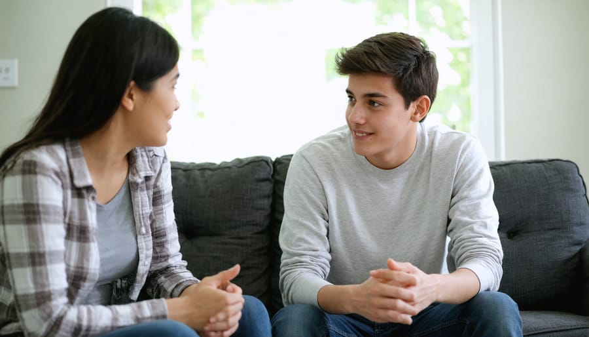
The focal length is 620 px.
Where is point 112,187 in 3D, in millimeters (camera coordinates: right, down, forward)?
(-424, 45, 1445)

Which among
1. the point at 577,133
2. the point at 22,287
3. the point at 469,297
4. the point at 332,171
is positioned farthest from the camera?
the point at 577,133

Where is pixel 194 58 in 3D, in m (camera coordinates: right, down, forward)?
(-0.47, -0.52, 2.91)

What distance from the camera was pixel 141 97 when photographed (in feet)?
4.47

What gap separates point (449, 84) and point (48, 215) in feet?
6.99

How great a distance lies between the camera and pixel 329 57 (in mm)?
2875

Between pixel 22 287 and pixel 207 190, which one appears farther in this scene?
pixel 207 190

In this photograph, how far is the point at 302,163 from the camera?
1.85 metres

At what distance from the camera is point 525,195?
6.98 feet

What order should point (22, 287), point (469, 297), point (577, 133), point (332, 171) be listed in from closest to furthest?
point (22, 287), point (469, 297), point (332, 171), point (577, 133)

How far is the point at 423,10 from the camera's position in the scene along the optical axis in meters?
2.88

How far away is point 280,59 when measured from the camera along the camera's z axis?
2.89m

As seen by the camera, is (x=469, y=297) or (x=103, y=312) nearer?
(x=103, y=312)

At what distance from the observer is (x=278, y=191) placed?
7.17ft

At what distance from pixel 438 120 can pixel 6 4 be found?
2027 millimetres

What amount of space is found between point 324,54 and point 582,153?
1.24 metres

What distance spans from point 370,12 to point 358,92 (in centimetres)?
121

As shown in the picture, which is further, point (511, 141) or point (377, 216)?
point (511, 141)

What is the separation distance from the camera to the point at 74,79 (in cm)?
128

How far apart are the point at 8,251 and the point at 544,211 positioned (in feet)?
5.47

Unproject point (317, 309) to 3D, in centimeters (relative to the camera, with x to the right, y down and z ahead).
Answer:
(6, 35, 155)

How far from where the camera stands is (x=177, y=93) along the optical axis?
115 inches

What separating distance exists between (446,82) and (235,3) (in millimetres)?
1050
